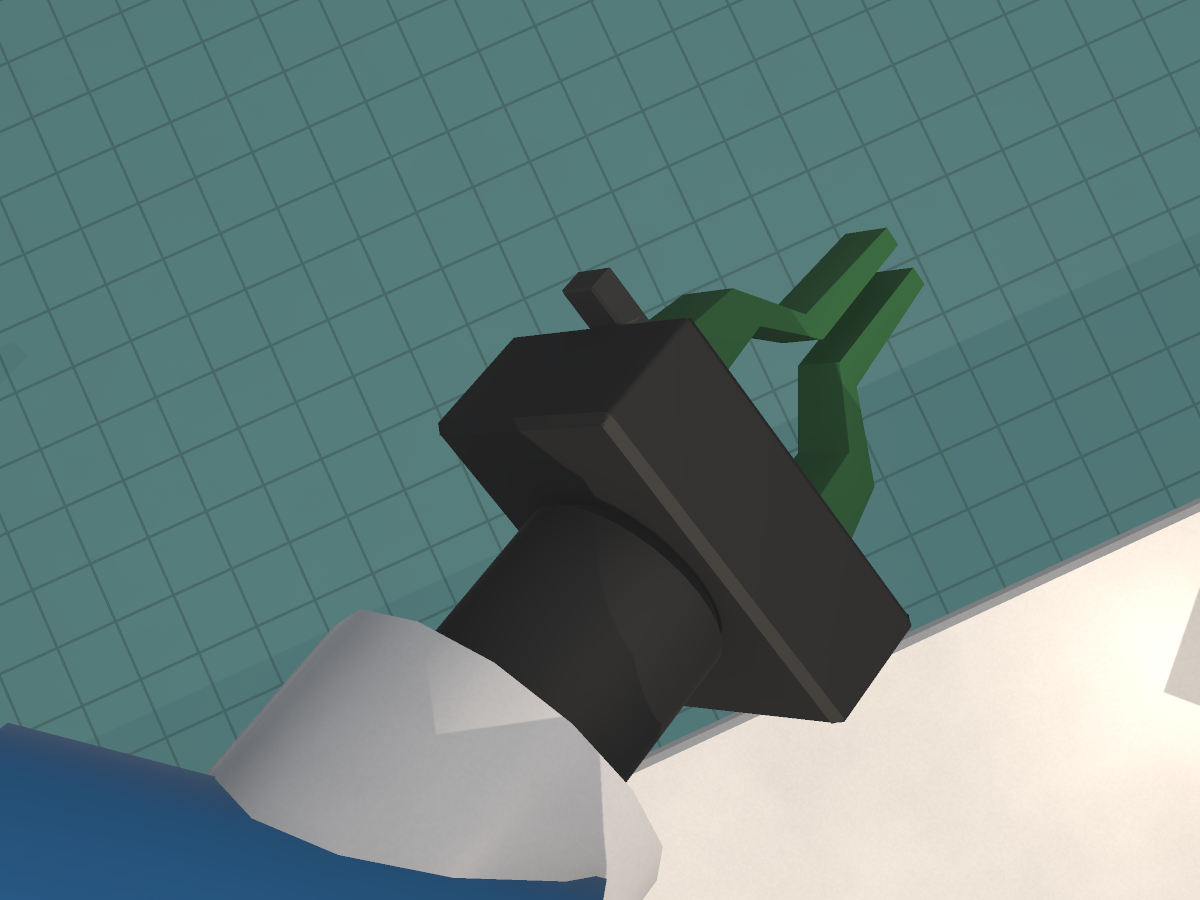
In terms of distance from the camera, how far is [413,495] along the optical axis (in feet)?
4.14

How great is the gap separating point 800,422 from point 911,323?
859 millimetres

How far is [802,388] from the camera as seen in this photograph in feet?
1.40

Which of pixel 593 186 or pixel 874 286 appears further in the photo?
pixel 593 186

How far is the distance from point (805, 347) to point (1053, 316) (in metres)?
0.15

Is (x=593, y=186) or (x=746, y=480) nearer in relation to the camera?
(x=746, y=480)

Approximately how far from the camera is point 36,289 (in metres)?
1.27

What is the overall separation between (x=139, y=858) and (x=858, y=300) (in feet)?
0.61

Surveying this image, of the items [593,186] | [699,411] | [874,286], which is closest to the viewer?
[699,411]

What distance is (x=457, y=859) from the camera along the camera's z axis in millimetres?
331

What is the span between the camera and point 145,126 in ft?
4.21

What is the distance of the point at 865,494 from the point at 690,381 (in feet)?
0.21

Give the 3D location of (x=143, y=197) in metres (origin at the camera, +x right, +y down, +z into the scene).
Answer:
(-0.268, -0.148, 1.278)

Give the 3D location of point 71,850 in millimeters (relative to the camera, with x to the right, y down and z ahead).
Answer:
(-77, 58, 317)

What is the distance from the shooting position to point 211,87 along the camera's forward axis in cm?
128.4

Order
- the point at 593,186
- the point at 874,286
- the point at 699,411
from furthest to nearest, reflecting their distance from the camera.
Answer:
the point at 593,186 > the point at 874,286 > the point at 699,411

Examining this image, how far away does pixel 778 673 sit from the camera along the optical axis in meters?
0.39

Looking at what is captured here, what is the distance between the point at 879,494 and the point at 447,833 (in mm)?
949

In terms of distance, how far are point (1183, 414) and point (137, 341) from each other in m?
0.61

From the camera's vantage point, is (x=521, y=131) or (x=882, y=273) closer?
(x=882, y=273)

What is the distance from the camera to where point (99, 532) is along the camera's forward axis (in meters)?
1.26

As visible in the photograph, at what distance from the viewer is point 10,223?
4.189ft

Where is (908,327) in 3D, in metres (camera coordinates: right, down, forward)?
(0.180, -0.071, 1.271)
